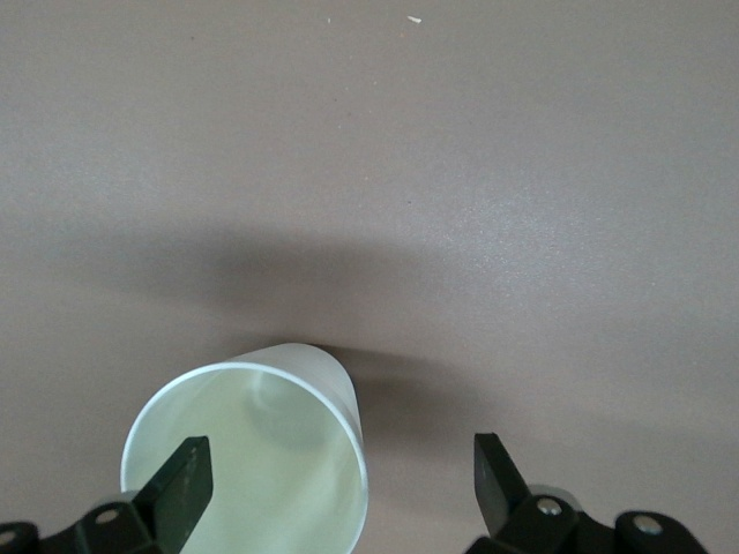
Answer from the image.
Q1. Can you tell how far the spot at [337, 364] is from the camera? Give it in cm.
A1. Its depth is about 20.9 cm.

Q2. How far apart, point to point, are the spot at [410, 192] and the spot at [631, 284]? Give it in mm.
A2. About 110 mm, straight-line.

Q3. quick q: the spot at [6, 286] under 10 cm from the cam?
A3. no

